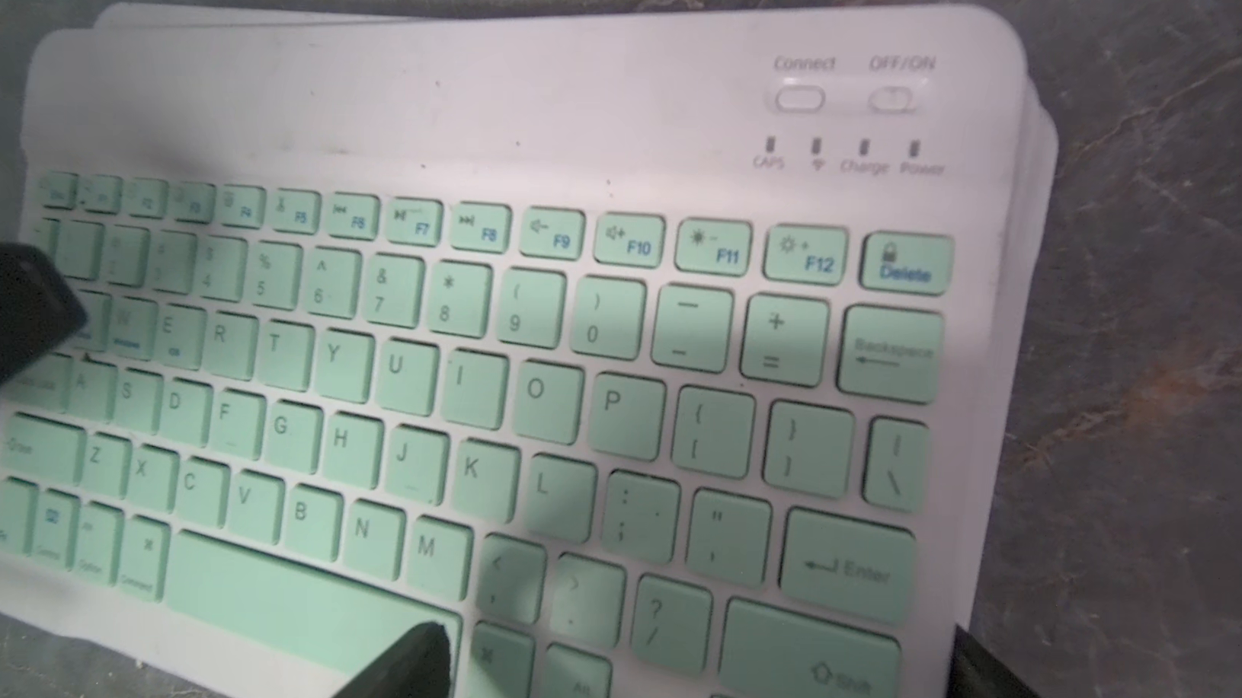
How much jaw opening does the mint green keypad at x=609, y=299 require?
a: 1.4 centimetres
b: 3.0 centimetres
a
Let me know the depth of the mint green keypad at x=609, y=299.
a: 5.7 centimetres
b: 3.2 centimetres
c: 1.8 centimetres
d: 10.1 centimetres
d
